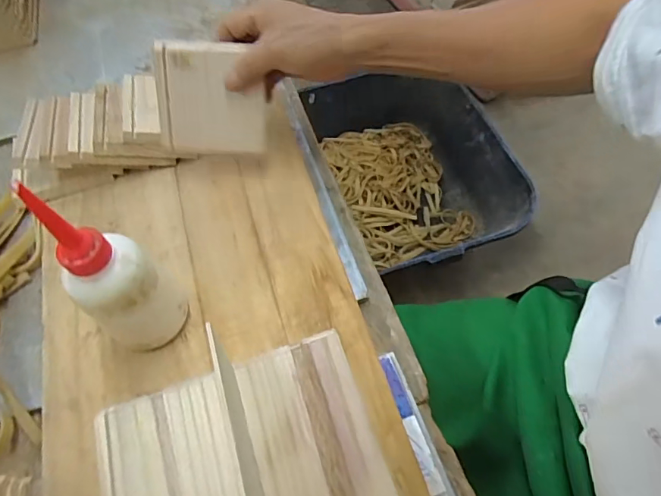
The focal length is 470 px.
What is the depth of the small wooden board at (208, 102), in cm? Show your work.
Endpoints: (205, 41), (205, 154)
True size ≈ 10.1 cm
Apparent size = 154 - 41 = 113 px
Distance from the camera = focal length * true size / apparent size = 470 * 10.1 / 113 = 42.0 cm
